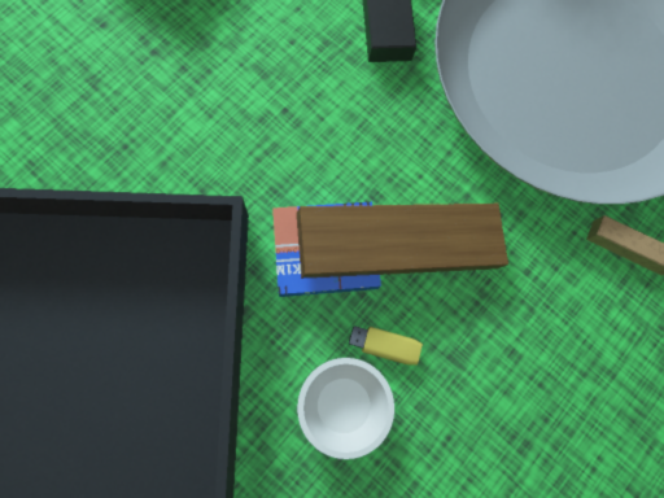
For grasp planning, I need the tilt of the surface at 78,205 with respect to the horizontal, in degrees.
89

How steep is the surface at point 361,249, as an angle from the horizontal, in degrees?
10

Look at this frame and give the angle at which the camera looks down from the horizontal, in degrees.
77

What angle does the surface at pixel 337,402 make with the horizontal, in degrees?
0

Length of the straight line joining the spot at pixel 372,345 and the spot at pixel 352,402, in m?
0.040

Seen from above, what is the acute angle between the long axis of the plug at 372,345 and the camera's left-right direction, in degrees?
16

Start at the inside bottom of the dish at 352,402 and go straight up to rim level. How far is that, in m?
0.017

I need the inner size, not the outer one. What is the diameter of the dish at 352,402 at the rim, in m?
0.053

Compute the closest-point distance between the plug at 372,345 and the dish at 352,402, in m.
0.011

